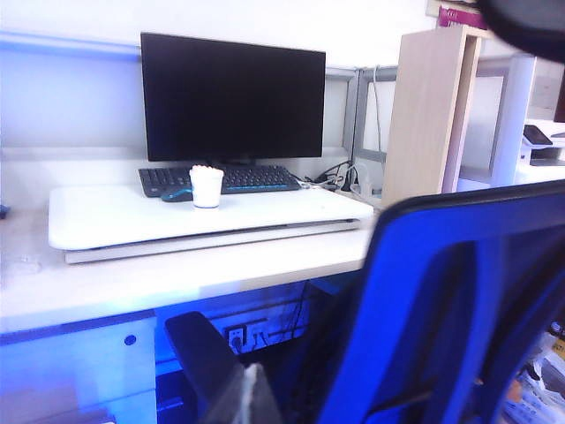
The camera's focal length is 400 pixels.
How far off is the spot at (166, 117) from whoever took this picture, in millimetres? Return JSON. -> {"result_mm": 1115}
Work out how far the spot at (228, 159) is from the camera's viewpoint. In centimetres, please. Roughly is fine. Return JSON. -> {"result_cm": 123}
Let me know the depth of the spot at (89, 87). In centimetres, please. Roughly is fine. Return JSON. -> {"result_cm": 109}
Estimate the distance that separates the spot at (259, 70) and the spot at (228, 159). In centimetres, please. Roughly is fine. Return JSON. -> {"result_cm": 28}
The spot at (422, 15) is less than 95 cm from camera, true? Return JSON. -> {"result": false}
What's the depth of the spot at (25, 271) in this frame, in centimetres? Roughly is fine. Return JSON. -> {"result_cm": 73}
